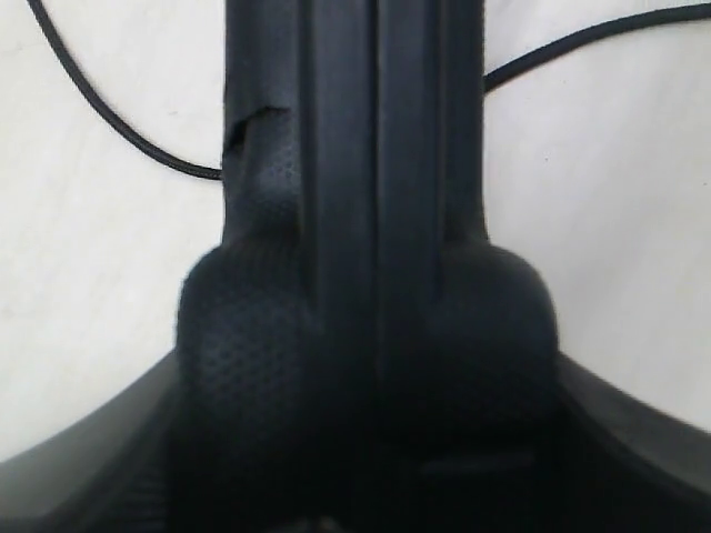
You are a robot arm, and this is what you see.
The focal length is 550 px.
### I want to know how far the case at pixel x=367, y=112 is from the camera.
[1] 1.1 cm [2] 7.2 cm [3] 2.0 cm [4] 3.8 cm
[2] 7.2 cm

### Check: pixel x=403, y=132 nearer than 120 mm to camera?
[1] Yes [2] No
[1] Yes

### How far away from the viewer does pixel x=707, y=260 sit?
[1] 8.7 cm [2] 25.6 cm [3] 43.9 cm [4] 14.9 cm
[2] 25.6 cm

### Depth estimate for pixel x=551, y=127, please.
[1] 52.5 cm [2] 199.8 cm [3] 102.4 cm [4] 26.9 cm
[4] 26.9 cm

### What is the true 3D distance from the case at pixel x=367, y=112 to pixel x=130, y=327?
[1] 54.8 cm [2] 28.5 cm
[2] 28.5 cm

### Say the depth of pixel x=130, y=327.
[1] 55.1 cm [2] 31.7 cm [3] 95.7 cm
[2] 31.7 cm

